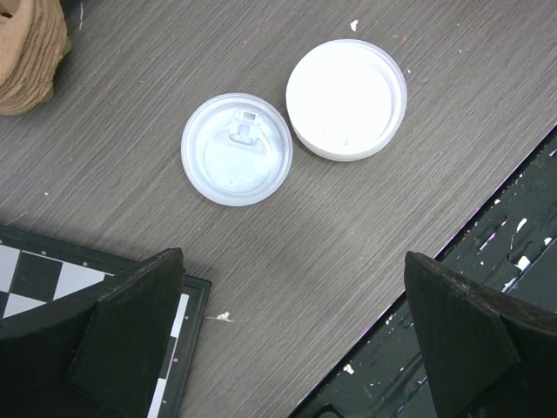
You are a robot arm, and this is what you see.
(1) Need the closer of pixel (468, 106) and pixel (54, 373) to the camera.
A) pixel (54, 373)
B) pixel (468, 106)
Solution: A
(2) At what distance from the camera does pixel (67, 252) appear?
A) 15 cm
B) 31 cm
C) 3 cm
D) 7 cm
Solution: B
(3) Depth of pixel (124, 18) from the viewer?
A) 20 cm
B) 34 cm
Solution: B
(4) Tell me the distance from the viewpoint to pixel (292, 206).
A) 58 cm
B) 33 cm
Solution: B
